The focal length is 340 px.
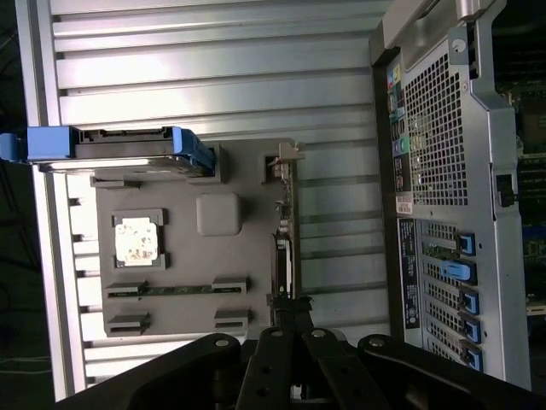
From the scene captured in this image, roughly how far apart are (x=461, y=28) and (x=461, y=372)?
0.713ft

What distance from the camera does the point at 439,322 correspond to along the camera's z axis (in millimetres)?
320

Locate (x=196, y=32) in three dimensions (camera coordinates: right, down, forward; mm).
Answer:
(-82, -192, 363)

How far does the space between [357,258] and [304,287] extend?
67mm

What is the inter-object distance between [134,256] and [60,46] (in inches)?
9.59

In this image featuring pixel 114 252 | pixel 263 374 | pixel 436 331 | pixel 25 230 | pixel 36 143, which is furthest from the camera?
pixel 25 230

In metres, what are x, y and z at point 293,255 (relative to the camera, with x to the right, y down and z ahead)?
(0.018, 0.040, 0.290)

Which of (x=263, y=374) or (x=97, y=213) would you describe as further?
(x=97, y=213)

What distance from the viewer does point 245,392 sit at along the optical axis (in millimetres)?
75

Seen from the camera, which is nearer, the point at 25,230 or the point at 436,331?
the point at 436,331

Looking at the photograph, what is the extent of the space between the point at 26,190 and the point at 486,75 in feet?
4.772

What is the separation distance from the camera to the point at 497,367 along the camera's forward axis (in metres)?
0.212

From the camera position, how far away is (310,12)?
362 mm

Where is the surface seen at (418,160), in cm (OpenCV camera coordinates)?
(13.0, -4.4, 29.8)

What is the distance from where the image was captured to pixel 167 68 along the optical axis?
364mm

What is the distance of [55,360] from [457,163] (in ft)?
1.465

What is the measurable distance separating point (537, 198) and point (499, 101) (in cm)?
21.2

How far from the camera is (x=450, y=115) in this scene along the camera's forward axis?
24.5cm

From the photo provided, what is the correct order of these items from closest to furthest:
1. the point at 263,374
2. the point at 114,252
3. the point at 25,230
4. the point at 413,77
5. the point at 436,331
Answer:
1. the point at 263,374
2. the point at 413,77
3. the point at 436,331
4. the point at 114,252
5. the point at 25,230

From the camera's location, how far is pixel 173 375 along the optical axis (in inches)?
3.36

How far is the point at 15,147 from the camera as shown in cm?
20.5

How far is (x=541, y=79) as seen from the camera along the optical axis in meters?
0.351

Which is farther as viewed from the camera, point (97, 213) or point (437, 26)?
point (97, 213)
